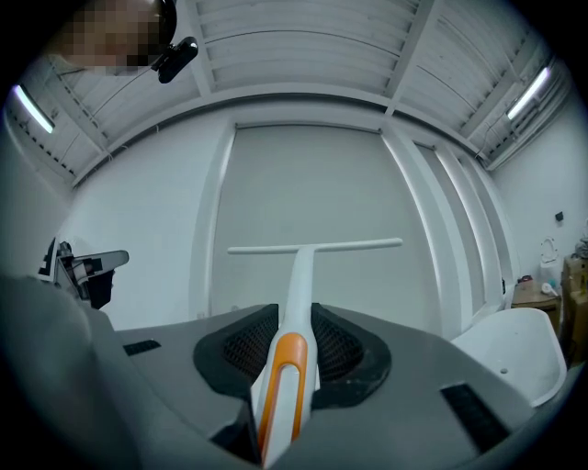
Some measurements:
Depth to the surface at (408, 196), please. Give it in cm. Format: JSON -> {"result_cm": 84.2}
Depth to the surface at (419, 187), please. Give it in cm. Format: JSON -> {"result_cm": 78.6}
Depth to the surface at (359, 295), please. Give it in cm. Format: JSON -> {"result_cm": 63.6}
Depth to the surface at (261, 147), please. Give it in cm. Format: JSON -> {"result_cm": 91.4}
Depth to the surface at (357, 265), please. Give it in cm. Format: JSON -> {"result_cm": 68.2}
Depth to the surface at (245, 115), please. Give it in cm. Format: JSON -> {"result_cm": 90.2}
